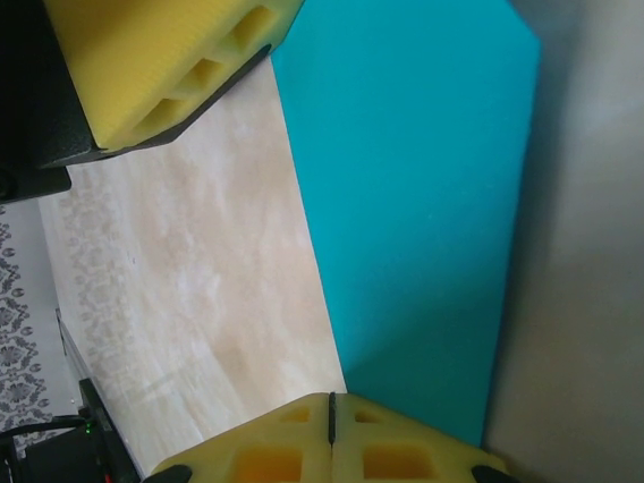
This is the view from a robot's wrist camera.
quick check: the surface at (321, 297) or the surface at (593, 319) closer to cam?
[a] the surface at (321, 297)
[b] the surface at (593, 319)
b
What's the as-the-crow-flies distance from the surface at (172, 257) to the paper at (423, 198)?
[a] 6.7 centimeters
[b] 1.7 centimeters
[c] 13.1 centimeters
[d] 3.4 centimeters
c
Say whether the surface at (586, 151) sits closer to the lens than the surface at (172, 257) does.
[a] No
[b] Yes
b
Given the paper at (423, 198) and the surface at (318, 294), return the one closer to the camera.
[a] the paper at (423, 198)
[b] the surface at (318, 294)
a
